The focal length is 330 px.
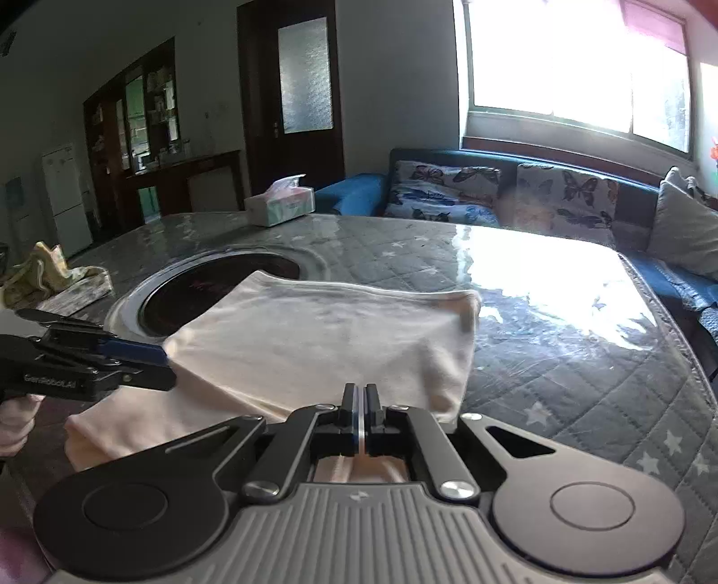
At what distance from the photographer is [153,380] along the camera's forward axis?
19.6 centimetres

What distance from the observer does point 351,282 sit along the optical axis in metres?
0.405

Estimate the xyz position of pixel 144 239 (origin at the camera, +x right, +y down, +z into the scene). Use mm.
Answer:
(-519, -175, 677)

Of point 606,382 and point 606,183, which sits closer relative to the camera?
point 606,382

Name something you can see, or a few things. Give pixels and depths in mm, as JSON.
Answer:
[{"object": "quilted bench", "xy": [561, 359], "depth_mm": 257}]

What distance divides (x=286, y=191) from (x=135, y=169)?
4.217 m

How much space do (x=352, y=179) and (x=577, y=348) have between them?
66.58 inches

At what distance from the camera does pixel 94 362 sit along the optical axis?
0.506ft

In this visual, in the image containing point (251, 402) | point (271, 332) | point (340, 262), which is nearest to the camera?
point (251, 402)

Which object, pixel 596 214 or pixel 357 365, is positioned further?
pixel 596 214

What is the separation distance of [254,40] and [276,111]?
0.678 metres

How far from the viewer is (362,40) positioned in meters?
1.613

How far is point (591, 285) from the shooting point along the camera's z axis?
1.224 ft

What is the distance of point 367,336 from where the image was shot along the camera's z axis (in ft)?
0.961

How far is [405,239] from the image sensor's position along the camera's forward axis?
1.727 ft

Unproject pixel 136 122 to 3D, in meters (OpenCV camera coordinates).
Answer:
(-2.859, -2.430, 3.072)

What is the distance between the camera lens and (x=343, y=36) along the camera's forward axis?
1629mm

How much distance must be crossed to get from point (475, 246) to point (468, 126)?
2.207 meters
